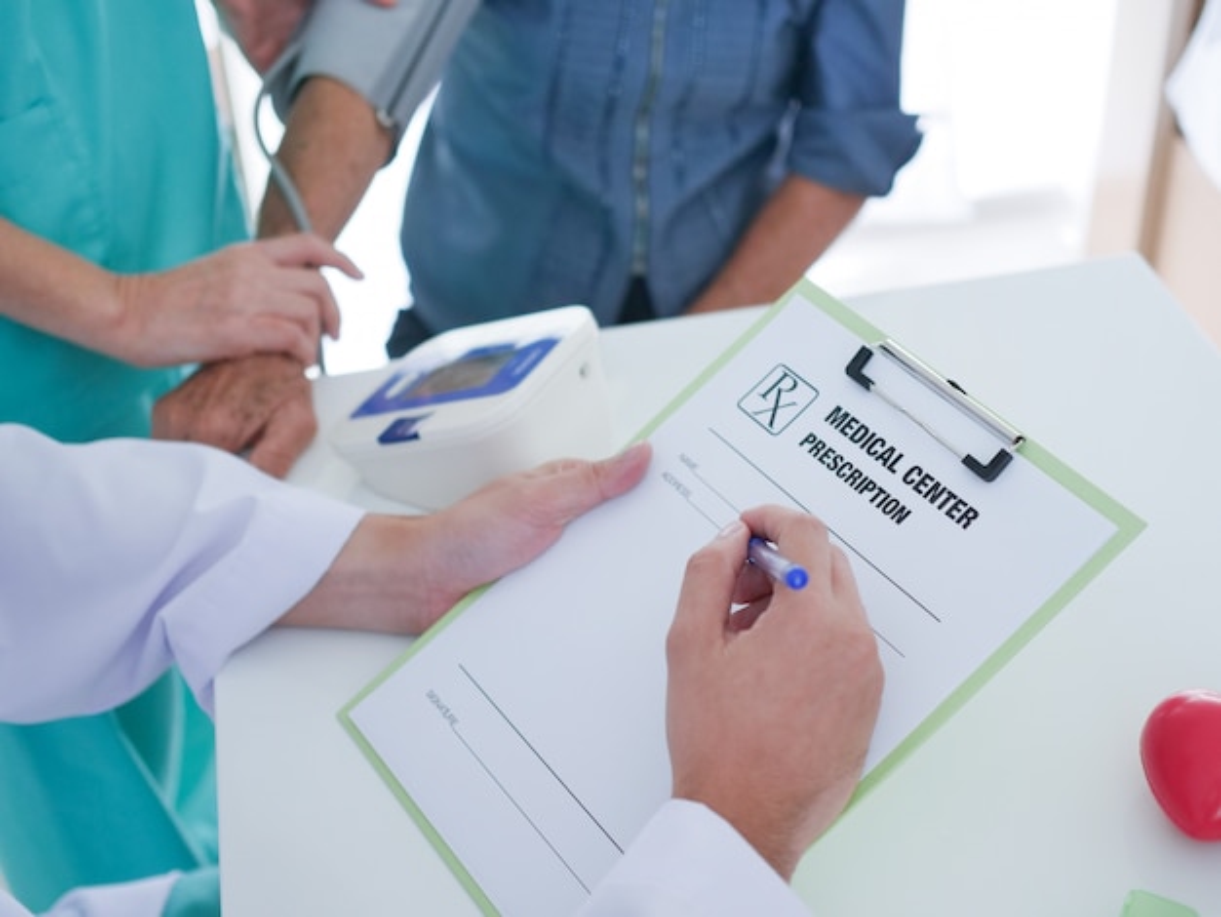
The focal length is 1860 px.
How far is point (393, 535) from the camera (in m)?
1.05
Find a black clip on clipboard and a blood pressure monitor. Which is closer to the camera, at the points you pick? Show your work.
Black clip on clipboard: at (948, 397), depth ≈ 90.4 cm
Blood pressure monitor: at (480, 406), depth ≈ 107.0 cm
Compare the depths: 90.4 < 107.0
Closer to the camera: black clip on clipboard
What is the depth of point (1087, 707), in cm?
94.5
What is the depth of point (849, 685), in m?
0.83
